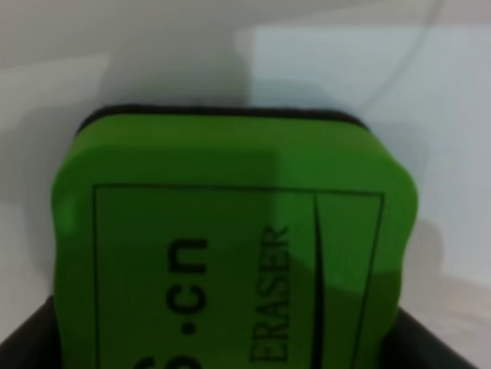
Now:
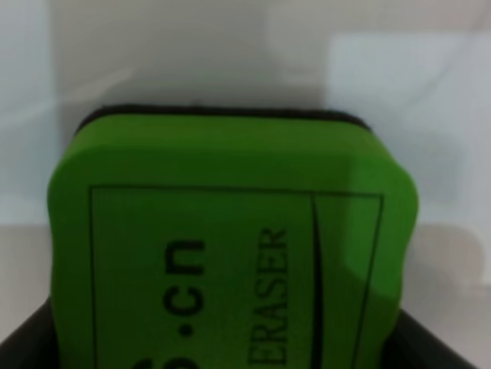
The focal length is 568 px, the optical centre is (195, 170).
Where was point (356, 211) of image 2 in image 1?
moved
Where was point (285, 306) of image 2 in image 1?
moved
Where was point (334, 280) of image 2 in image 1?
moved
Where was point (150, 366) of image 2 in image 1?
moved
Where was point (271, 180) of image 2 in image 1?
moved
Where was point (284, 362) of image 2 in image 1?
moved
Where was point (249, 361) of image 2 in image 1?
moved
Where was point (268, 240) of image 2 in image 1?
moved
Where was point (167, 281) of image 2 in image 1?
moved
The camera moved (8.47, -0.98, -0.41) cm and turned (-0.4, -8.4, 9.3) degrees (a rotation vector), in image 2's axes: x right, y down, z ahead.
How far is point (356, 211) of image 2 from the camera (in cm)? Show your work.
In image 1: it moved, so can't triangulate
Depth ≈ 8.5 cm
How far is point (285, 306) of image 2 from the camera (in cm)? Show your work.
In image 1: it moved, so can't triangulate
Depth ≈ 9.1 cm
